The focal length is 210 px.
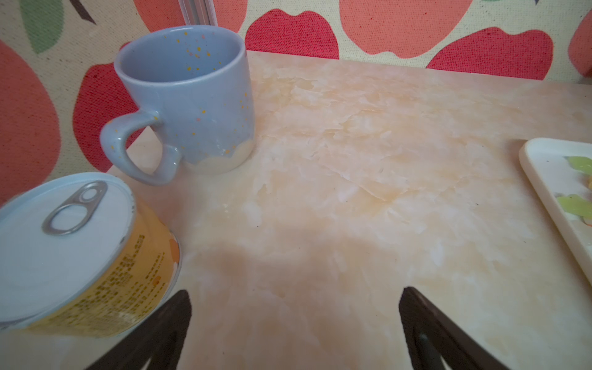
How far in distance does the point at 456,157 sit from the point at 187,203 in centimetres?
27.6

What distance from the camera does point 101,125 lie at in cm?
24.8

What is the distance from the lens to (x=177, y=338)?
0.282 feet

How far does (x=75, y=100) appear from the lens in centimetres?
22.2

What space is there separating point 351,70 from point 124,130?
31.4 cm

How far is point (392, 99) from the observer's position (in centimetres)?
28.4

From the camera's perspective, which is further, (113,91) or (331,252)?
(113,91)

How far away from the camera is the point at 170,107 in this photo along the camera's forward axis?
0.444 feet

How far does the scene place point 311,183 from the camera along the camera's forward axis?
0.655 ft

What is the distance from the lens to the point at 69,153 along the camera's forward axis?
22.2cm

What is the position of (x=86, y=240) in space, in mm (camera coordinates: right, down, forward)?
(-103, 28, 104)

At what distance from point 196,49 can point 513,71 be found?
48.5 centimetres

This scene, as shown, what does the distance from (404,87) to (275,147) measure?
21.8cm

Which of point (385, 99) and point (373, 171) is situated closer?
point (373, 171)

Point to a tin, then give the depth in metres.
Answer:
(64, 239), 0.104 metres

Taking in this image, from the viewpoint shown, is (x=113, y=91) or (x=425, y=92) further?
(x=425, y=92)

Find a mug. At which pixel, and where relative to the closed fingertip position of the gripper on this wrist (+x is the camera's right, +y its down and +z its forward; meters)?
[191,96], offset (-0.064, -0.101, 0.038)

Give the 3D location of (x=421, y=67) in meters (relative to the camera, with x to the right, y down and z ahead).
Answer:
(0.211, -0.172, 0.335)

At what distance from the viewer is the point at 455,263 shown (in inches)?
6.19
